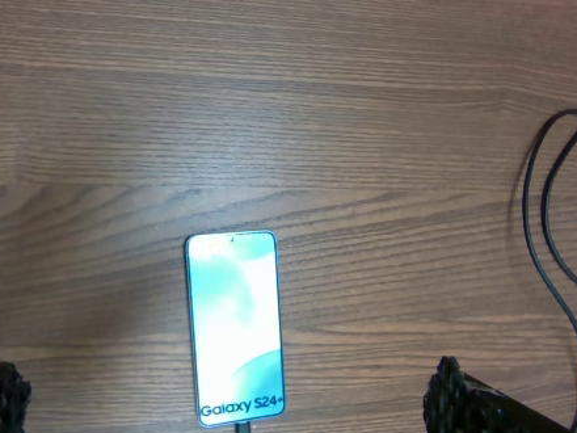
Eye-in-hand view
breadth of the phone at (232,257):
7.3 cm
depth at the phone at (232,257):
34.8 cm
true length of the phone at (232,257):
15.6 cm
